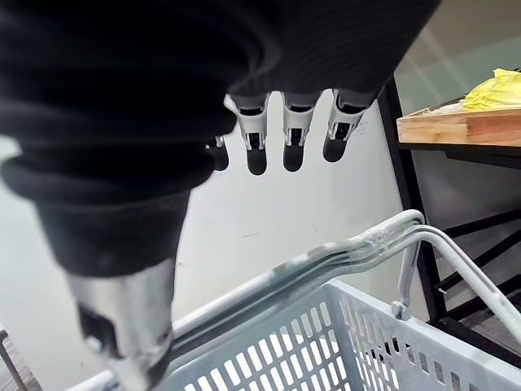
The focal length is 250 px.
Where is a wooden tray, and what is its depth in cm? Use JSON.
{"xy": [485, 126], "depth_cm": 44.5}
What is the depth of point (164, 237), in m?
0.063
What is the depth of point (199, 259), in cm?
61.3
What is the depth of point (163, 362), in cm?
8.5
